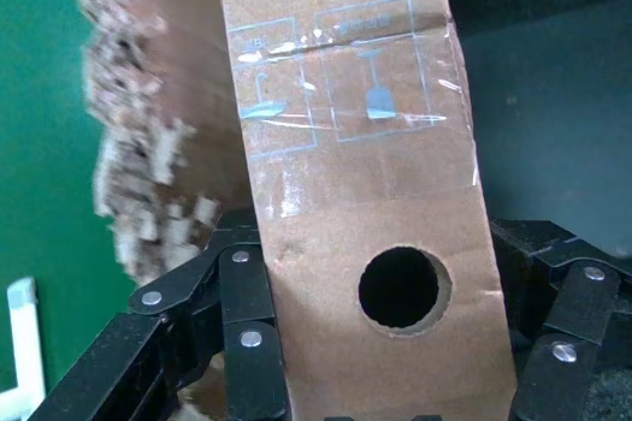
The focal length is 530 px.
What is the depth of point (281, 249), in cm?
12.4
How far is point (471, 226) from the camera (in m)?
0.120
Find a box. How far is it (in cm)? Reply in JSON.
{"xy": [341, 31], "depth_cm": 12.2}
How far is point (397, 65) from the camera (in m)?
0.121
